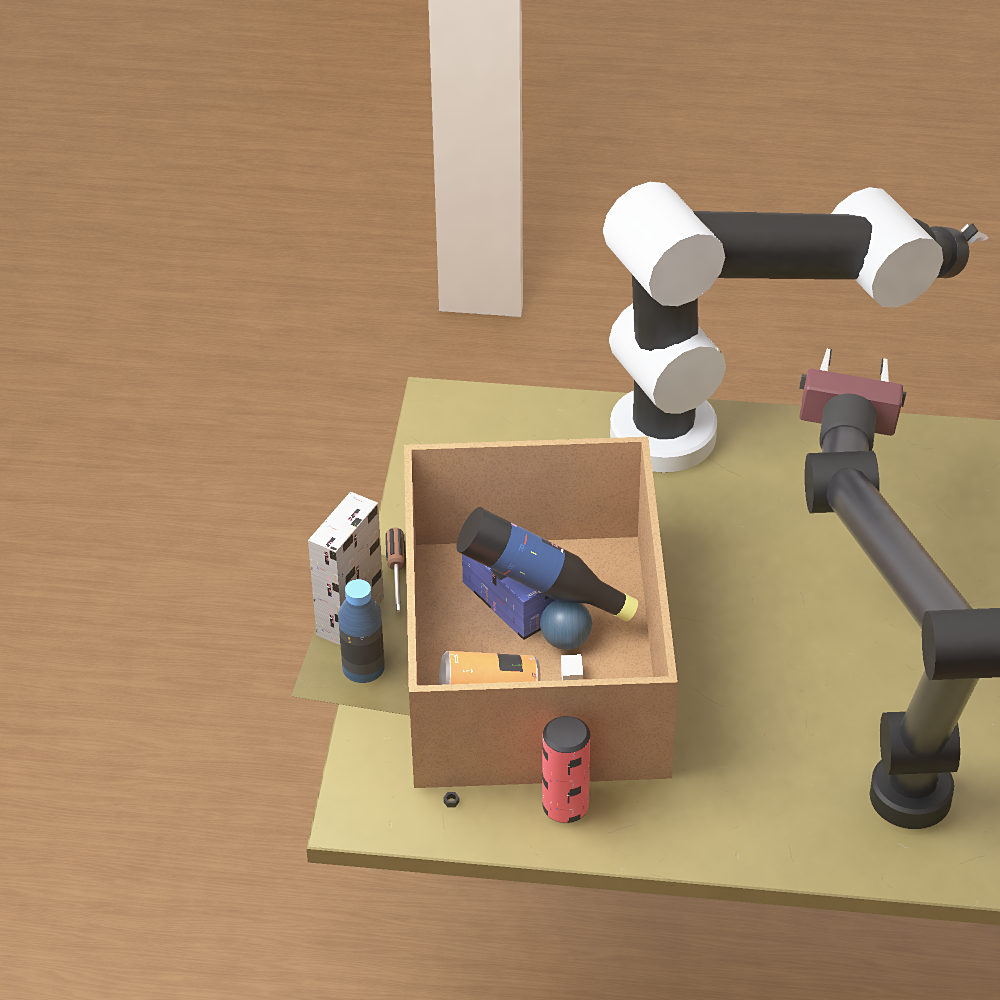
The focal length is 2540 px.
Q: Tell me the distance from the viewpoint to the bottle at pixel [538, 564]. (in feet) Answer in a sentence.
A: It's 9.9 feet away.
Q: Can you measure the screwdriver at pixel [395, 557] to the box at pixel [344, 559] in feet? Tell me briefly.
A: About 0.6 feet.
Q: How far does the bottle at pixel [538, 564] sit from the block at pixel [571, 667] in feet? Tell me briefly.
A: Best guess: 0.4 feet.
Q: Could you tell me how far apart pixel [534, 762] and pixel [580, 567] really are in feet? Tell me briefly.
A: Straight line: 0.8 feet.
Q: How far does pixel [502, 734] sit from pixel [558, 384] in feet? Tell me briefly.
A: Roughly 5.7 feet.
